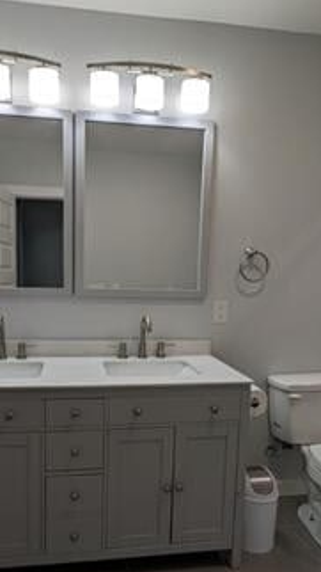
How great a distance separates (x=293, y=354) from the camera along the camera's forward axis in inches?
94.0

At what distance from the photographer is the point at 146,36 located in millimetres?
2130

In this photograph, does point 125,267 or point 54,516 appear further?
point 125,267

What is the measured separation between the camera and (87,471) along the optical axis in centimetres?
162

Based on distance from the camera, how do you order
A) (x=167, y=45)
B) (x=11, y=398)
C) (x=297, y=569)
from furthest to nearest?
(x=167, y=45) → (x=297, y=569) → (x=11, y=398)

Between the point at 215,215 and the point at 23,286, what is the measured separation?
1019 mm

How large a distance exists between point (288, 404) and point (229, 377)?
585mm

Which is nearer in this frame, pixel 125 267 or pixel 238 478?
pixel 238 478

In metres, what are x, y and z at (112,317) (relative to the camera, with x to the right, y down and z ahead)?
(-0.25, 0.17, 2.15)

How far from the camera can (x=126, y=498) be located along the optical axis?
1670 millimetres

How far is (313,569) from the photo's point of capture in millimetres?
1836

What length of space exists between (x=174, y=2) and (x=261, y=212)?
1.01 metres

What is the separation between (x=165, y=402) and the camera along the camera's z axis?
1686 mm

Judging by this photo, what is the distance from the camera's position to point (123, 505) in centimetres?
167

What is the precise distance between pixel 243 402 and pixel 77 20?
185 centimetres

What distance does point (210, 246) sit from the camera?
7.34ft

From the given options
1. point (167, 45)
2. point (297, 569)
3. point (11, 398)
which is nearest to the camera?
point (11, 398)

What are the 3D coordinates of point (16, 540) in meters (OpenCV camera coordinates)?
(-0.57, 1.01, 1.57)

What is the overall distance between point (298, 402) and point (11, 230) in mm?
1656

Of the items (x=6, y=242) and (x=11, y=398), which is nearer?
(x=11, y=398)

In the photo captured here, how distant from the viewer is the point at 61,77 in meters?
2.06

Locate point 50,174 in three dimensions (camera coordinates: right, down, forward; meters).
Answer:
(-0.52, -0.51, 2.04)

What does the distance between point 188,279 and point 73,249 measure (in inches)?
23.5
